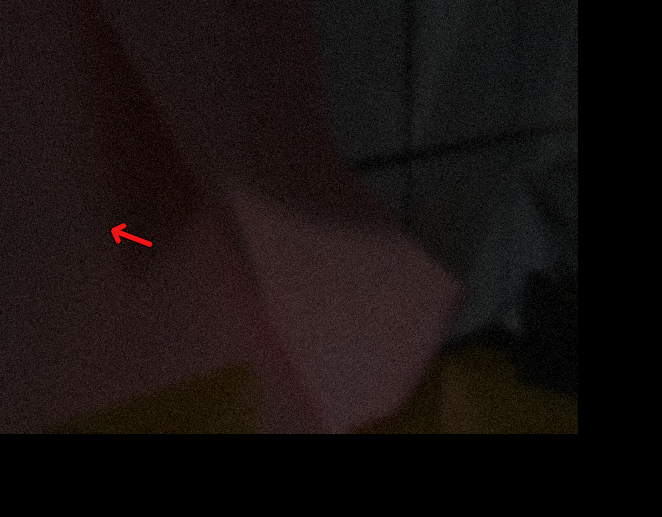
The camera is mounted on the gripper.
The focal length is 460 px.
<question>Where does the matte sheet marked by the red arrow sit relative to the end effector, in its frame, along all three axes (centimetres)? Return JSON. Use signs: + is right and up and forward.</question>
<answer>{"right_cm": -4.7, "up_cm": 3.0, "forward_cm": 1.2}</answer>
